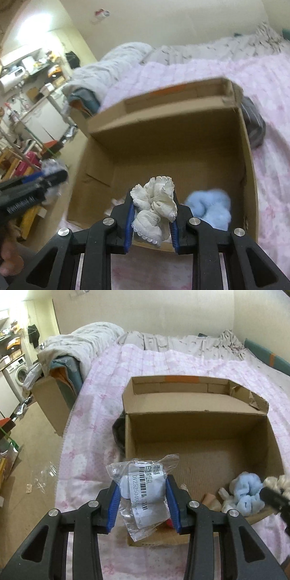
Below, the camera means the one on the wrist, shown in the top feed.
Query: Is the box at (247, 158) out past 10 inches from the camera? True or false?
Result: False
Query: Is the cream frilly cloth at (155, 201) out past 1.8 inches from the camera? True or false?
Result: True
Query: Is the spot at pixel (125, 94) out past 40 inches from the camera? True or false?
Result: False
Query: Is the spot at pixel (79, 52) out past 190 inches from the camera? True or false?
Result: False
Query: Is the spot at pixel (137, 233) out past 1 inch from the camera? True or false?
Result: True
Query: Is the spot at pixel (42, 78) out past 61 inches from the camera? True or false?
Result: True
